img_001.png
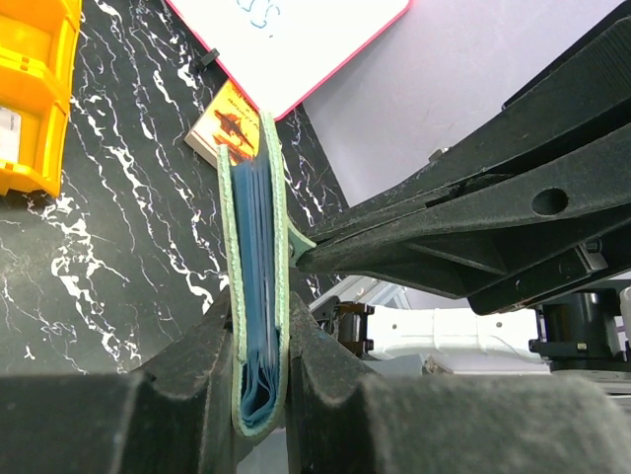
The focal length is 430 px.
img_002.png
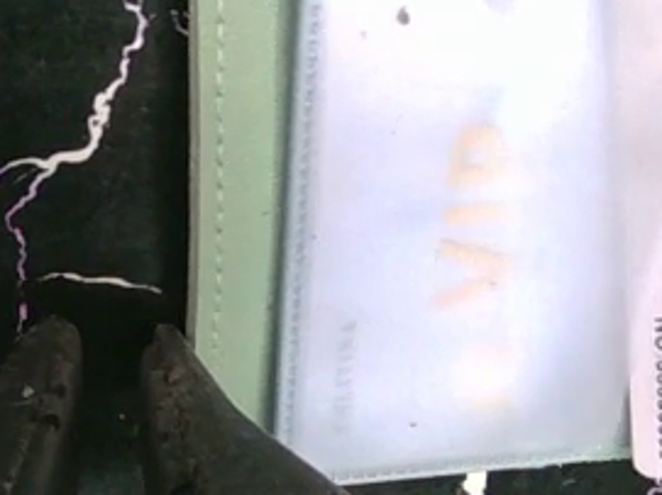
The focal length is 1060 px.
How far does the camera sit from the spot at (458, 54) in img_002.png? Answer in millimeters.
136 mm

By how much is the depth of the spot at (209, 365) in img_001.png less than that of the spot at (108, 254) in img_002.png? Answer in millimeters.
64 mm

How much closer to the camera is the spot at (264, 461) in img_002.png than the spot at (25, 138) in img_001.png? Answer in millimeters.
365 mm

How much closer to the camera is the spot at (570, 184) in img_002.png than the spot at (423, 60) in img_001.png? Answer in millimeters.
559 mm

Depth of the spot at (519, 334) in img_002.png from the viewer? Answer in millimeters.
158 mm

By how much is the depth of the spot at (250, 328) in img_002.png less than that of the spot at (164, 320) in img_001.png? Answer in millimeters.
382 mm

